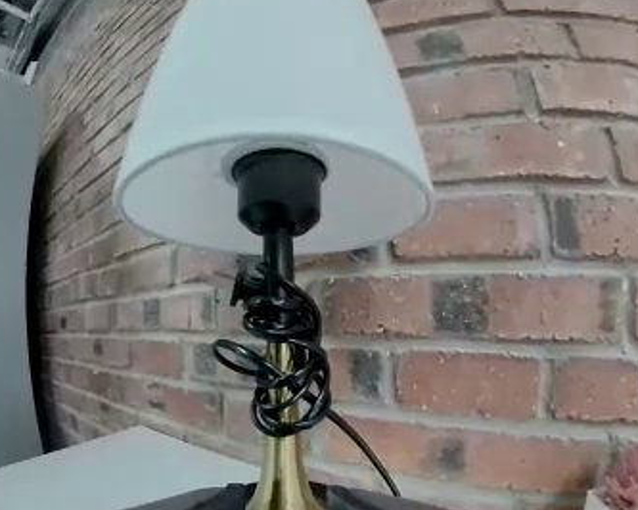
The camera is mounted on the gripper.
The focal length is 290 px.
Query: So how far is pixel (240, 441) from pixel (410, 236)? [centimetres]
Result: 26.4 centimetres.
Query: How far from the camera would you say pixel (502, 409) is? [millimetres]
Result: 177 millimetres.
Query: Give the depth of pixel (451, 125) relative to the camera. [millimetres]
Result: 236 millimetres.
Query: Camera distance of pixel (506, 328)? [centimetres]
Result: 19.0 centimetres.
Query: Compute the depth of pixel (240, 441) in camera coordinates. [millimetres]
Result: 256 millimetres.
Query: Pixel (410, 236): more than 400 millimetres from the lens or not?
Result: No.
